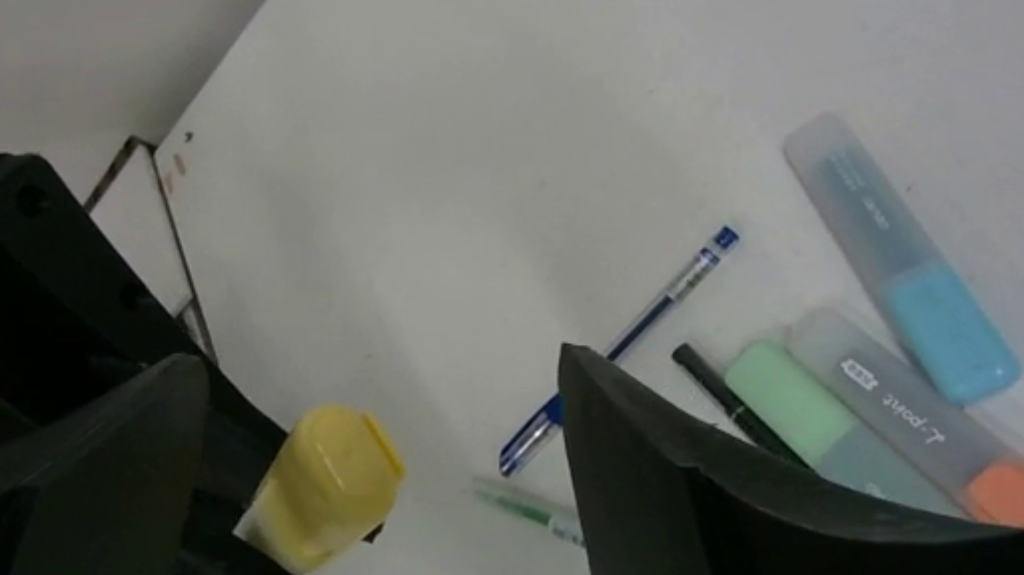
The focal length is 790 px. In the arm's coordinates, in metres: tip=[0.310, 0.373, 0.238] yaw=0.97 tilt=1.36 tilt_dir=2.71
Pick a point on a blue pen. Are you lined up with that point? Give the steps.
Blue pen: at (539, 430)
Where the gripper would land if lowered vertically: (753, 490)
Error right in the image ≈ -0.090 m
Error up in the image ≈ 0.037 m
Image right, in the arm's axes = (cos(yaw), sin(yaw)) = (cos(0.97), sin(0.97)) = (0.565, 0.825)
Image up, in the arm's axes = (-sin(yaw), cos(yaw)) = (-0.825, 0.565)
Move = error right × image right + error up × image up = -0.090 × (0.565, 0.825) + 0.037 × (-0.825, 0.565) = (-0.081, -0.053) m
Goal = tip + move = (0.310, 0.373) + (-0.081, -0.053) = (0.229, 0.320) m
Length of the move = √((-0.081)² + (-0.053)²) = 0.097 m
Lined up (within 0.02 m)? 0.097 ≥ 0.02, so no
